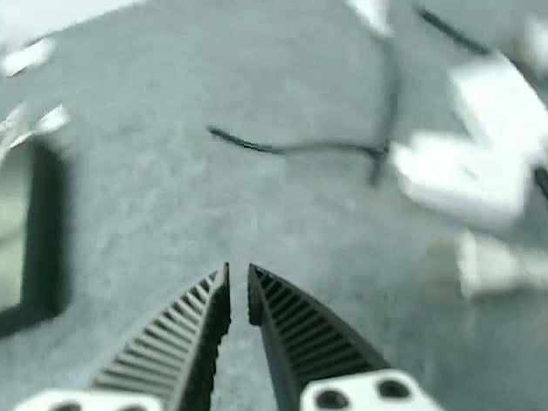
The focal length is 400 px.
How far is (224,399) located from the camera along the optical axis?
0.551 feet

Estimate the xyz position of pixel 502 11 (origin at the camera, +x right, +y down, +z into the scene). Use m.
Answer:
(0.138, -0.117, 0.242)

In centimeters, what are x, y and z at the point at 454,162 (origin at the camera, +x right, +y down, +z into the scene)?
(8.3, -2.0, 18.6)

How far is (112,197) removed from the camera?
0.244m

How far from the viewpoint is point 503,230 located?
0.182m

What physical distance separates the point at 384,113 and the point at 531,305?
12.0 cm

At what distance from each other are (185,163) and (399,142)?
4.95 inches

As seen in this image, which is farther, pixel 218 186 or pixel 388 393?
pixel 218 186

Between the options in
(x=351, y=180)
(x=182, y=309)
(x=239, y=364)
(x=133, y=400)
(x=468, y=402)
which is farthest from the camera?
(x=351, y=180)

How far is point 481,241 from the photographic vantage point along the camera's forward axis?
181 mm

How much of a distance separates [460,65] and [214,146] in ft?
0.499

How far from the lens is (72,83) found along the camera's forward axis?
1.029 ft

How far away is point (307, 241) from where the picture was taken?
0.652 feet

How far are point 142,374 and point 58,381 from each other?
5.67 inches

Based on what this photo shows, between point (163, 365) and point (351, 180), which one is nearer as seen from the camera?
point (163, 365)

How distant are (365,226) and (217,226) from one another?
7.8cm

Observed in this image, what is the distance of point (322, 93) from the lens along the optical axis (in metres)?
0.250

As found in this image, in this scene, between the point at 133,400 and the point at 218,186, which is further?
the point at 218,186

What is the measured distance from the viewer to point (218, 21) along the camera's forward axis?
0.308 metres

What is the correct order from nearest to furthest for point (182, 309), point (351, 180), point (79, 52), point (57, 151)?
1. point (182, 309)
2. point (351, 180)
3. point (57, 151)
4. point (79, 52)

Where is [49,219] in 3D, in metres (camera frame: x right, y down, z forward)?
(-0.137, 0.008, 0.241)

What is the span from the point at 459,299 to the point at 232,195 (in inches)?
4.84

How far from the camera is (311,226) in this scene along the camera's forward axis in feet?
0.665
